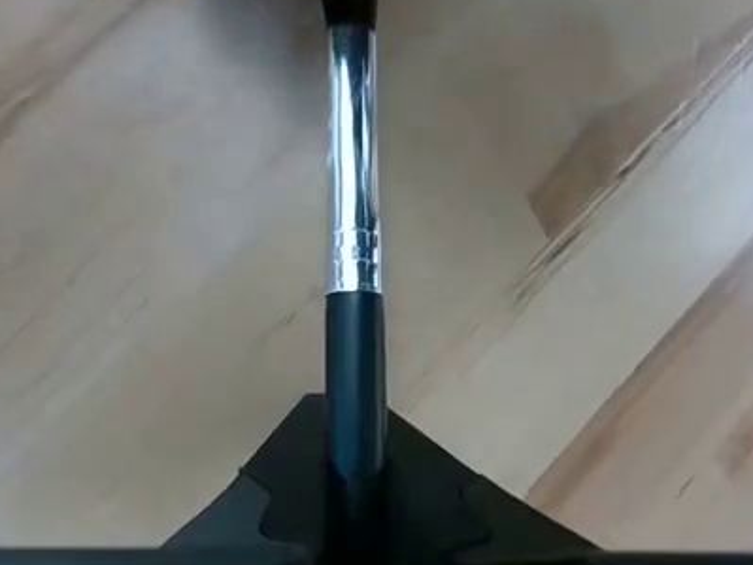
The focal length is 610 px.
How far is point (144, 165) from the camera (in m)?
0.092
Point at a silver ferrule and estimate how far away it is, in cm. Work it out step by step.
Position in the image: (355, 276)
Edges: (354, 27), (354, 290)
Span in the image = 290 - 27 = 263 px
Physical span ≈ 4.0 cm
Distance from the camera = focal length × physical span / span in the image = 610 × 4.0 / 263 = 9.3 cm
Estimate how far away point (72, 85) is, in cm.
8.6
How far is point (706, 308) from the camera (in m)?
0.147
